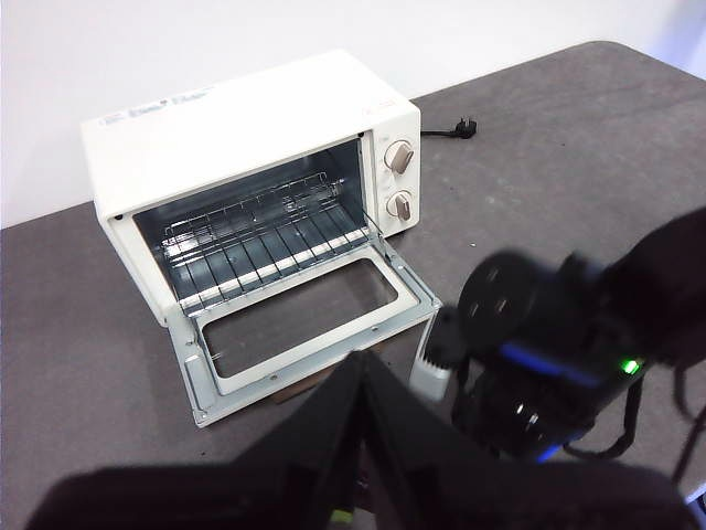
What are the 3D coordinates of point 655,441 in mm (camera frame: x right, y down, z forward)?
(288, 172, 492)

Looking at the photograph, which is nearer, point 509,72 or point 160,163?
point 160,163

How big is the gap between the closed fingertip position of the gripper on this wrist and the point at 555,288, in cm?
17.1

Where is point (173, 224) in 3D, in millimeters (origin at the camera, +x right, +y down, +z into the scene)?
(-257, -56, 688)

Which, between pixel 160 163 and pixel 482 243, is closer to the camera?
pixel 160 163

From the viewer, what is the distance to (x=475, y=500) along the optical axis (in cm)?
5.2

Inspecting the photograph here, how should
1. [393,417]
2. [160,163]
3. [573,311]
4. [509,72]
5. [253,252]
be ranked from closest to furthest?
[393,417]
[573,311]
[160,163]
[253,252]
[509,72]

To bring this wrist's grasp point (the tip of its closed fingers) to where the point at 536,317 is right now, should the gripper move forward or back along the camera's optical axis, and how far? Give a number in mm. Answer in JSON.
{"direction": "forward", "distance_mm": 133}

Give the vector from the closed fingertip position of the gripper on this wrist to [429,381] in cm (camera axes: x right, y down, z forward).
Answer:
(4.8, 5.4, 23.9)

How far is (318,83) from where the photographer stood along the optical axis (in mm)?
630

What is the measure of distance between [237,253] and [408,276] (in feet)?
0.762

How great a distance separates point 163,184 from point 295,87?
0.220 m

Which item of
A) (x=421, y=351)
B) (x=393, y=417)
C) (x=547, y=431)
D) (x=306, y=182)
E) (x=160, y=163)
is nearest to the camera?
(x=393, y=417)

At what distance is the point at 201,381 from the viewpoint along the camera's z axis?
0.525 meters

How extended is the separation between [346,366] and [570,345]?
18.5cm

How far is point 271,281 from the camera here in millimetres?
634

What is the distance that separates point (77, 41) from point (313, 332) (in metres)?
0.526

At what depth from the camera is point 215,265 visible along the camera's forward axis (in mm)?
652

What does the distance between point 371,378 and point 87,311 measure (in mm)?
673

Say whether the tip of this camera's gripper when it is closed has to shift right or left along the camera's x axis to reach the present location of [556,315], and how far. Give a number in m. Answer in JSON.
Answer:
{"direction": "right", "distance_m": 0.099}

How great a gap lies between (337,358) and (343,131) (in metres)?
0.245

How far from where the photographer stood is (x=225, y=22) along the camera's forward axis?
0.771m

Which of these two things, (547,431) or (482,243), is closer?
(547,431)

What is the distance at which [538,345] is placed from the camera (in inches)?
10.29

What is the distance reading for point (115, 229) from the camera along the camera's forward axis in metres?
0.491

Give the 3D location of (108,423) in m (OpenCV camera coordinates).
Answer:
(-0.278, 0.174, 0.554)

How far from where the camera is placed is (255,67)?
835mm
